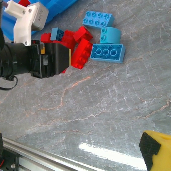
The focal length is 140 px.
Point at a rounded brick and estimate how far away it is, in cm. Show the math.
Pixel: (111, 34)
Endpoints: (100, 35), (120, 35)
Apparent size = 120 - 100 = 20 px
Actual size ≈ 4.1 cm
Distance from the camera = focal length · actual size / apparent size = 140 · 4.1 / 20 = 28.7 cm
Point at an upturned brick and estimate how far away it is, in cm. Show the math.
Pixel: (108, 53)
Endpoints: (92, 50), (124, 54)
Apparent size = √((124 - 92)² + (54 - 50)²) = 32 px
Actual size ≈ 6.6 cm
Distance from the camera = focal length · actual size / apparent size = 140 · 6.6 / 32 = 28.9 cm
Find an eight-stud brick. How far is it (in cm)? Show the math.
Pixel: (99, 18)
Endpoints: (84, 18), (113, 22)
Apparent size = √((113 - 84)² + (22 - 18)²) = 29 px
Actual size ≈ 6.6 cm
Distance from the camera = focal length · actual size / apparent size = 140 · 6.6 / 29 = 31.9 cm
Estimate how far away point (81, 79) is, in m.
0.330
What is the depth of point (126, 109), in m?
0.265
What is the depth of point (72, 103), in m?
0.338
